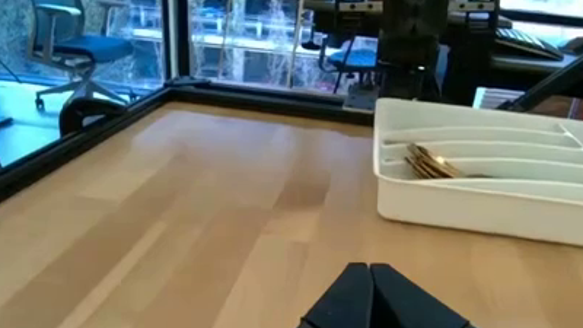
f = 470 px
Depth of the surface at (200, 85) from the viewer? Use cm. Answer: 83.7
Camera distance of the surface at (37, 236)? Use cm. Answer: 40.6
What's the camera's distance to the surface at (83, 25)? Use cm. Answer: 361.9
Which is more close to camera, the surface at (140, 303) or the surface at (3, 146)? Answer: surface at (140, 303)
